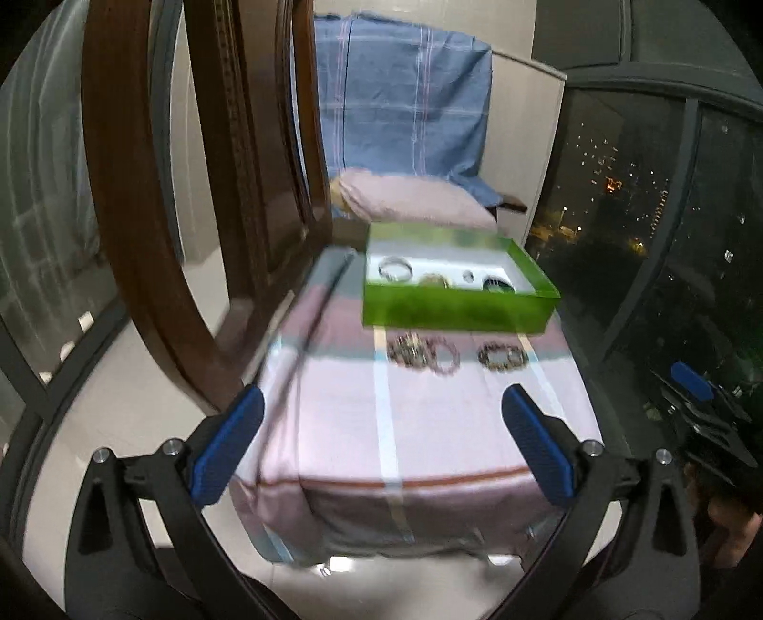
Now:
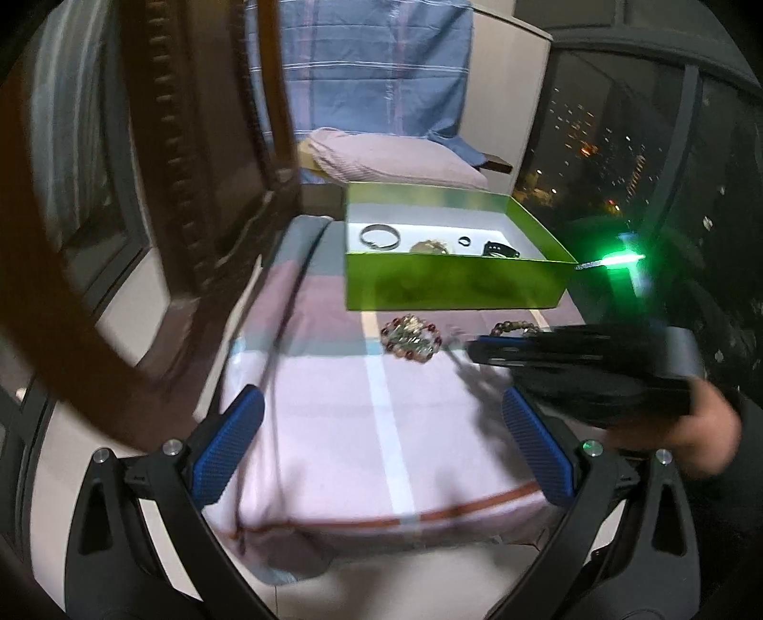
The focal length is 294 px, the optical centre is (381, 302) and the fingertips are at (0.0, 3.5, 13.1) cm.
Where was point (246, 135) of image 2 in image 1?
[288, 175]
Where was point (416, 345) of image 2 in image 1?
[414, 356]
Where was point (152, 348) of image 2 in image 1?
[218, 335]
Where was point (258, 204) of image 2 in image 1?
[297, 237]
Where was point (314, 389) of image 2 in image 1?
[331, 382]
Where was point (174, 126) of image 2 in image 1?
[239, 160]
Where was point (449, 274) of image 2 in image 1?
[450, 303]
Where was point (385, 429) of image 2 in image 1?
[382, 417]
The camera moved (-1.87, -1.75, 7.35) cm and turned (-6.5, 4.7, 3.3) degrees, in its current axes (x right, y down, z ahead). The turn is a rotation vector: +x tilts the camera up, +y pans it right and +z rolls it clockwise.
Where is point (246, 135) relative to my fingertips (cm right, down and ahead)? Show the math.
Same point in image 1: (288, 175)
Lens distortion: too large to triangulate
Depth by eye: about 22.5 cm
Right of the camera: about -12.8 cm
Down from the camera: about -16.0 cm
Offset = (right, down, depth) - fingertips = (-12.8, -16.0, 22.5) - (0.0, 3.5, 13.1) = (-12.8, -19.5, 9.4) cm
Between the fingers? no
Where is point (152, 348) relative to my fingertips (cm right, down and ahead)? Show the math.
Same point in image 1: (218, 335)
Lens distortion: too large to triangulate
Depth by eye: about 13.1 cm
Right of the camera: about -13.3 cm
Down from the camera: about 2.7 cm
Offset = (right, down, depth) - fingertips = (-13.3, 2.7, 13.1) - (0.0, 3.5, 13.1) = (-13.3, -0.8, 0.0) cm
Between the fingers? no
